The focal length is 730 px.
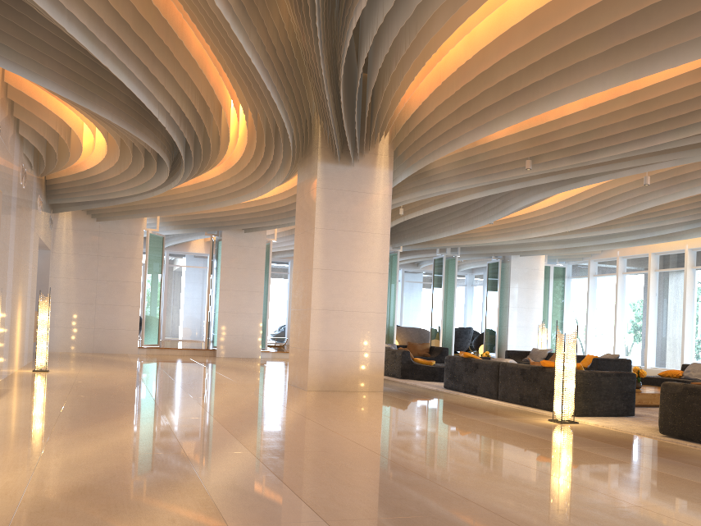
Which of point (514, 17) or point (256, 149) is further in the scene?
point (256, 149)

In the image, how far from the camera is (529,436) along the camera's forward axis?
23.4 ft

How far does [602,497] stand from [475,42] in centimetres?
503

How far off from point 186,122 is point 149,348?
1074 cm

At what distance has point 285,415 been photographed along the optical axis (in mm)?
7917

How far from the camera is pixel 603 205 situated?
1492 centimetres

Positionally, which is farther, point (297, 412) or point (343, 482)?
point (297, 412)

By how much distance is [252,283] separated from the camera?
20.6 meters

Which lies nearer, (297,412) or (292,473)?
(292,473)

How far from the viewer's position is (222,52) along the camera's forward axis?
26.1ft

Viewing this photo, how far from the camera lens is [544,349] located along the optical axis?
18298 mm

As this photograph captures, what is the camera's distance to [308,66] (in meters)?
8.48

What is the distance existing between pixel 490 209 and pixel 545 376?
7.12 m

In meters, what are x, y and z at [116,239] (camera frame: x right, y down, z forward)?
(-6.30, -0.63, 19.74)

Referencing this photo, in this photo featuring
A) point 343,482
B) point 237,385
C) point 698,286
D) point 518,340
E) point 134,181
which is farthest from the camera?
point 518,340

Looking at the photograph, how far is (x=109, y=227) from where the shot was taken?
64.7 ft

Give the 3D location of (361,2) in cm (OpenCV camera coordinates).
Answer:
(9, -204, 588)

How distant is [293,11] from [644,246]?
1673 centimetres

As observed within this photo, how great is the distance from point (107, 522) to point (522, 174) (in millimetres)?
9236

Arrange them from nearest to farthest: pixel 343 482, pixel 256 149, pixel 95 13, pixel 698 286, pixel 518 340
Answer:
pixel 343 482 → pixel 95 13 → pixel 256 149 → pixel 698 286 → pixel 518 340

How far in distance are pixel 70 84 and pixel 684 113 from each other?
7.12 metres

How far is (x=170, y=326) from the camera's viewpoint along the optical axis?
2721cm

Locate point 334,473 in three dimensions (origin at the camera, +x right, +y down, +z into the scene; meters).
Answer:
(-0.11, 1.44, 4.91)
